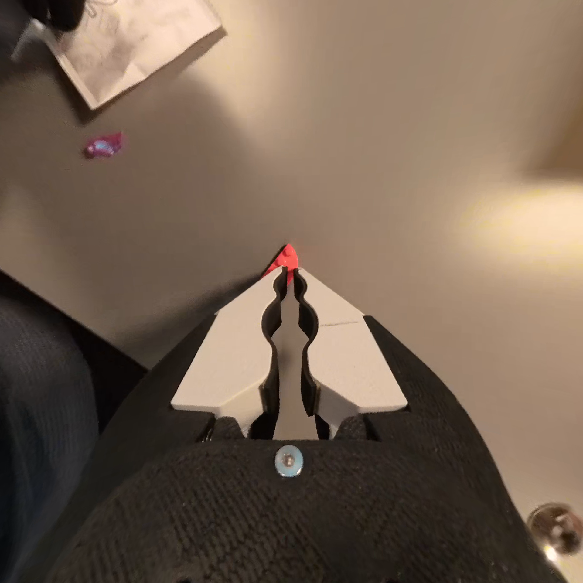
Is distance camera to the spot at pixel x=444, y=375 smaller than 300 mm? yes
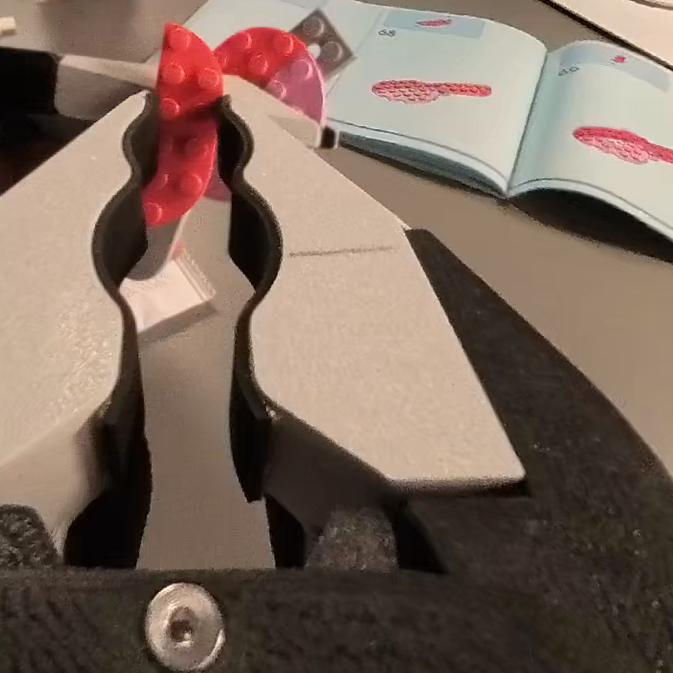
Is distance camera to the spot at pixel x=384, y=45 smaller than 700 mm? yes
